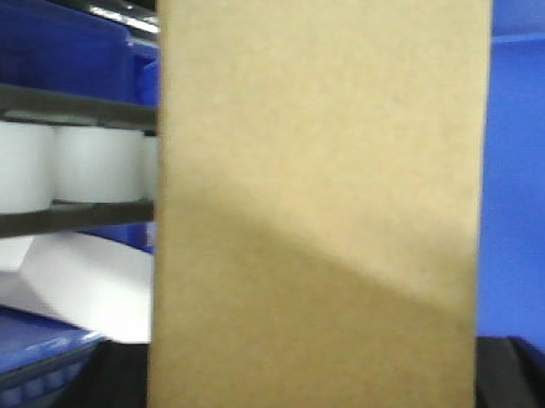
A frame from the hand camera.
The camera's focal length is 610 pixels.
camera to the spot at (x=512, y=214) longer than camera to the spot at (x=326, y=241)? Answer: Yes.
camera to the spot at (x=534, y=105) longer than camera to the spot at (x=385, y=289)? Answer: Yes.
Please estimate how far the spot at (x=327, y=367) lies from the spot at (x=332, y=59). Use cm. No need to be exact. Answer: 4 centimetres.
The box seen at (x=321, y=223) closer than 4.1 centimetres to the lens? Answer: No.
